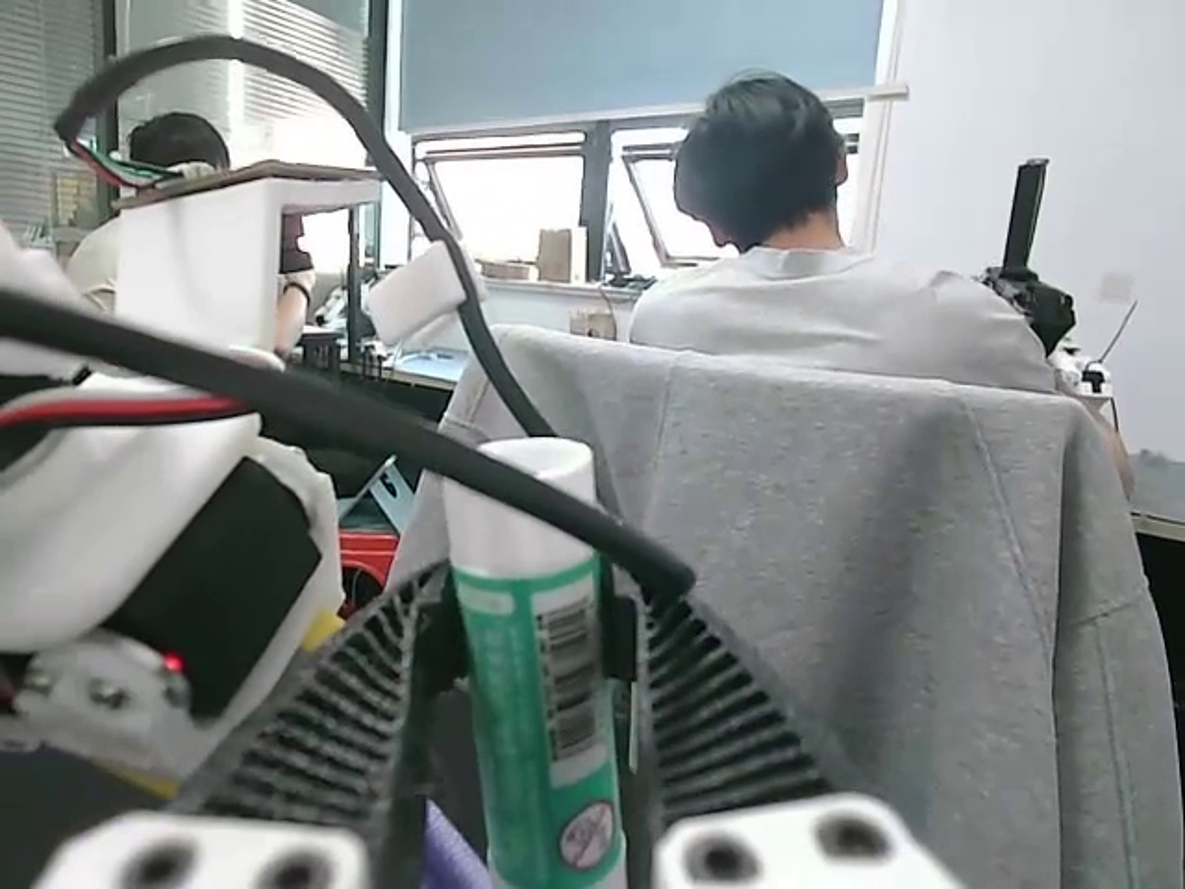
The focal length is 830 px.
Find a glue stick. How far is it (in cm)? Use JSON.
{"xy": [541, 725], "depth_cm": 12.0}
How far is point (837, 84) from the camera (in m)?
2.36
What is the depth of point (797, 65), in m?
2.42
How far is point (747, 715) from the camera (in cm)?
9.3
